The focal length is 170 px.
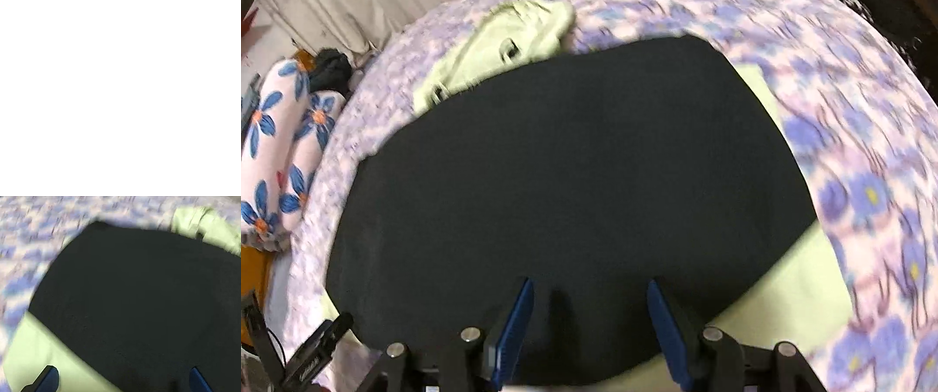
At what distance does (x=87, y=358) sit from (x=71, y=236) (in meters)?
0.245

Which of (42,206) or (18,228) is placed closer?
(18,228)

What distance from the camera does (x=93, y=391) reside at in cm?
11.0

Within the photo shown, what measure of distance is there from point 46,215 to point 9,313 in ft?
1.006

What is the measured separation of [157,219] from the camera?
1.241ft

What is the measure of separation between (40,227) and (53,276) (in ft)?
0.712

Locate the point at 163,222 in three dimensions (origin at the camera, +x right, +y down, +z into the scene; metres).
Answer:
(0.100, -0.173, 0.372)

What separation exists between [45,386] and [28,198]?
59.8 cm

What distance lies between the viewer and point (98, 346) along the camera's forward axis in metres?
0.133

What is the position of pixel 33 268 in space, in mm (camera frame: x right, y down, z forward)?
(-128, -43, 229)

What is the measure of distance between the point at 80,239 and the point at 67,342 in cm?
17.0

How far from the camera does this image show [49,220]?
0.350 m

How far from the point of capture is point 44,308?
0.150 meters

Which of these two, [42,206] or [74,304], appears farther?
[42,206]

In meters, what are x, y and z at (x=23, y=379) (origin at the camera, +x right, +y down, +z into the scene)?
(-0.080, 0.065, 0.107)

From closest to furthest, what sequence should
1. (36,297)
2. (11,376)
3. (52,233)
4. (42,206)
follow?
(11,376), (36,297), (52,233), (42,206)

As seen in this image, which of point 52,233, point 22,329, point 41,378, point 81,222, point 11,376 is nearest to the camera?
point 41,378

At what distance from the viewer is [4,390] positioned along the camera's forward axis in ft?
0.365

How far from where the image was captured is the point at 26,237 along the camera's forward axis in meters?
0.293

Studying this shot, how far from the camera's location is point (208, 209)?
430mm

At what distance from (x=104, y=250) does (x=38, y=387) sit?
0.610 ft

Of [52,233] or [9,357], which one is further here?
[52,233]

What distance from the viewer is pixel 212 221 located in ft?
1.244
